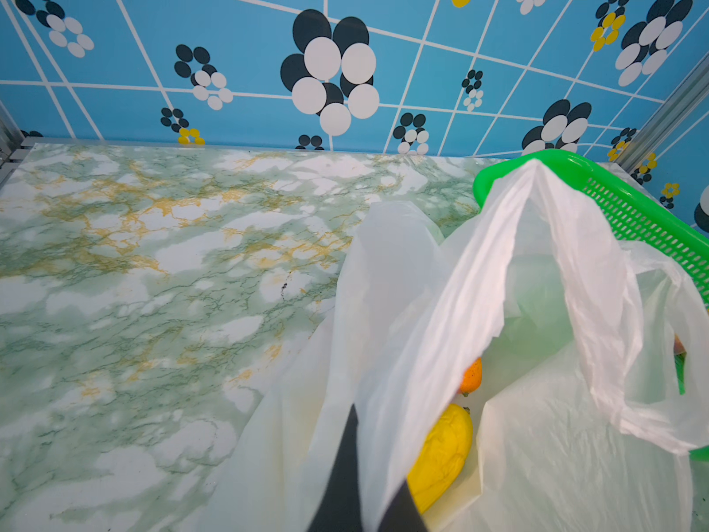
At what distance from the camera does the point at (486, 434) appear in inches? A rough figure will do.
10 in.

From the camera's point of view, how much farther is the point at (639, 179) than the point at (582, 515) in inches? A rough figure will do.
The gap is 18 in.

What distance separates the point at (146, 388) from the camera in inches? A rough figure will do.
The point at (146, 388) sits about 11 in away.

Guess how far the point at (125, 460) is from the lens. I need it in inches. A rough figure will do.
Roughly 10 in.

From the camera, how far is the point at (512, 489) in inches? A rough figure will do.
It's 9 in away.

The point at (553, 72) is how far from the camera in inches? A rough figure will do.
20 in or so.

